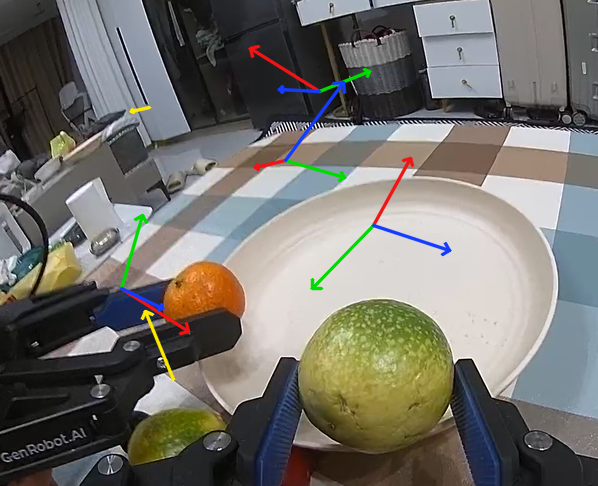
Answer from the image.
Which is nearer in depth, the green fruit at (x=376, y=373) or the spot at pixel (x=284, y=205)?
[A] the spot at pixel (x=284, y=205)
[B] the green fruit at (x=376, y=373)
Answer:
[B]
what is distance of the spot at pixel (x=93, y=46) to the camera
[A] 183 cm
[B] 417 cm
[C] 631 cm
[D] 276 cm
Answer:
[D]
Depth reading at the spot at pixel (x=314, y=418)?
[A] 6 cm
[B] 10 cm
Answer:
[B]
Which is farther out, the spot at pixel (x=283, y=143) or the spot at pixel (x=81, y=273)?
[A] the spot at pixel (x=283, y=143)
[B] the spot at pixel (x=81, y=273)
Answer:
[B]
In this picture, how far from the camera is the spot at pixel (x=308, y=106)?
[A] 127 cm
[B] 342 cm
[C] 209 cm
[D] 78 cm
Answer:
[C]
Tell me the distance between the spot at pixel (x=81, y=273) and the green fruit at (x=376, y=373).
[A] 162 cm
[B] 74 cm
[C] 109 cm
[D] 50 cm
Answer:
[B]
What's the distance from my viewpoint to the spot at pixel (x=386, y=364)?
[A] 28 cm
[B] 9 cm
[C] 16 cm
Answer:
[B]
